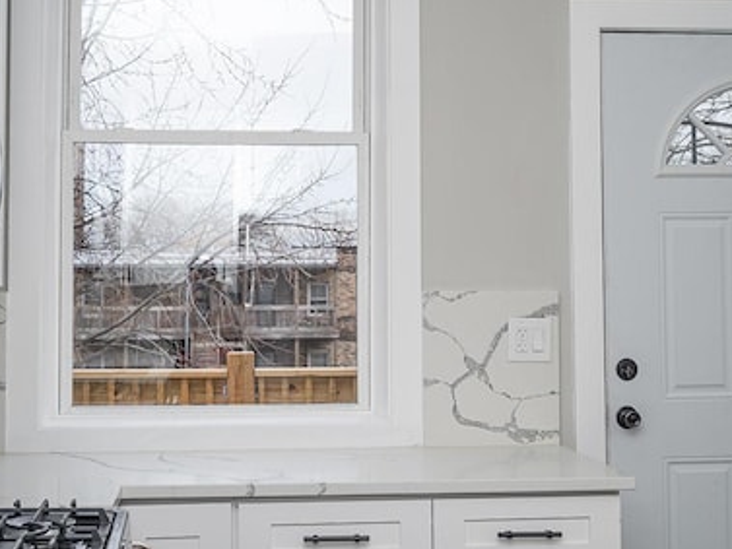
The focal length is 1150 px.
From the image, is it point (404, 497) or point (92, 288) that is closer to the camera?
point (404, 497)

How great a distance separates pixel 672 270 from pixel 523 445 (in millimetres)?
619

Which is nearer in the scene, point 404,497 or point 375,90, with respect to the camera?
point 404,497

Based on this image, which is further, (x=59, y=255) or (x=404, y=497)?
(x=59, y=255)

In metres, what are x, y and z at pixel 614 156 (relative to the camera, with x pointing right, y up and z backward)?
(0.67, 0.32, -3.10)

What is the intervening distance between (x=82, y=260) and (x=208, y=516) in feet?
3.07

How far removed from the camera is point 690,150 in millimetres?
3135

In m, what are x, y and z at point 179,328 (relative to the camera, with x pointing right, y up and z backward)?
(-0.50, -0.15, -3.10)

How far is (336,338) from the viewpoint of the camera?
3.16 meters

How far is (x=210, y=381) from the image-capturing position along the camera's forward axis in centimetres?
311

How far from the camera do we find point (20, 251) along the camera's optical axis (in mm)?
2934

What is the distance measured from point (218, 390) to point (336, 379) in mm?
323

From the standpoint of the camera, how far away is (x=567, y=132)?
3094mm

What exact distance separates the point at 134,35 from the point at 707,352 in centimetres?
177

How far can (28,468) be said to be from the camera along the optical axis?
2.65 meters

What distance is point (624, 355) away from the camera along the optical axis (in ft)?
10.2

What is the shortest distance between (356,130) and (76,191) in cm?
77

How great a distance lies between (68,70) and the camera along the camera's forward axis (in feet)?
10.1

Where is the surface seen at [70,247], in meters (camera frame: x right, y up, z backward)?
(-0.79, 0.07, -3.04)

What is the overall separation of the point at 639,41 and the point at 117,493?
5.98ft

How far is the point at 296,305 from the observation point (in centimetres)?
314
